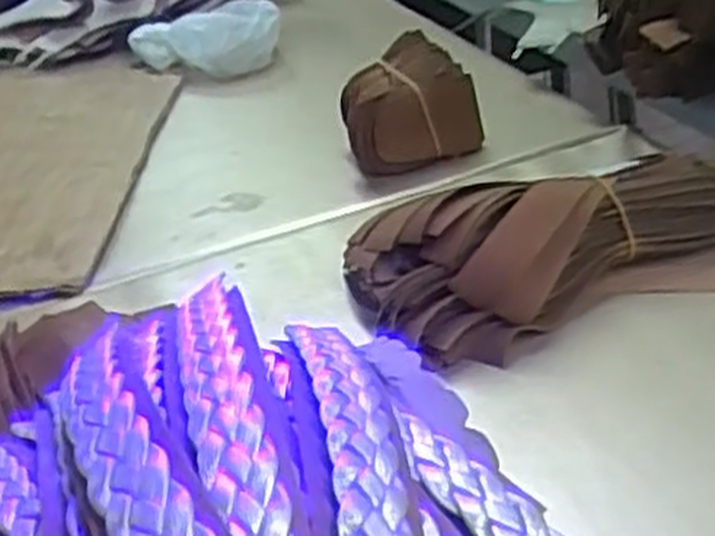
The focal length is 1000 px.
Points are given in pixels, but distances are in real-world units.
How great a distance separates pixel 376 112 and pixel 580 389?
206 mm

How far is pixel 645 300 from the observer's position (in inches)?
16.42

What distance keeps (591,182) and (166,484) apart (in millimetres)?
292

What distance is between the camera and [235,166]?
583mm

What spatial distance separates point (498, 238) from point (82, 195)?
25.1 cm

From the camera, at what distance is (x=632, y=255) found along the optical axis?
419mm

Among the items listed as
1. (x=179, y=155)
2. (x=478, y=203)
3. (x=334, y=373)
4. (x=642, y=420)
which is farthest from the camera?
(x=179, y=155)

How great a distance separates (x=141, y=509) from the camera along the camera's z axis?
0.519 feet

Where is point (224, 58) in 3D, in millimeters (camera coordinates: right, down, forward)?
(-87, -137, 661)

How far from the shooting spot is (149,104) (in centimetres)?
66.0

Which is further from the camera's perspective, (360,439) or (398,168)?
(398,168)

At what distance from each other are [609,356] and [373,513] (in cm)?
24.4

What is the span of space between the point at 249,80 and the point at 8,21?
0.22 m

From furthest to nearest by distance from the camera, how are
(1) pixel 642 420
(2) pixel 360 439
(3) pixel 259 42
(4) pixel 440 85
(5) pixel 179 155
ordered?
1. (3) pixel 259 42
2. (5) pixel 179 155
3. (4) pixel 440 85
4. (1) pixel 642 420
5. (2) pixel 360 439

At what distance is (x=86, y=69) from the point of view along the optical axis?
693mm

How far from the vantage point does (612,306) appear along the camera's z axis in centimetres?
41.6

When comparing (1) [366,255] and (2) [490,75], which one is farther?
(2) [490,75]

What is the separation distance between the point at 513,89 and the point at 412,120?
0.403 ft

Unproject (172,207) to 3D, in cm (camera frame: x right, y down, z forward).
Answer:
(-10.0, -3.3, 54.7)

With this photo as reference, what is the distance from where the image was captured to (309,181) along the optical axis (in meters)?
0.56

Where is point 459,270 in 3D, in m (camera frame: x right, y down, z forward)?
(0.040, 0.001, 0.390)

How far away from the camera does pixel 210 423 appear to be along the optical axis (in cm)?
17.5
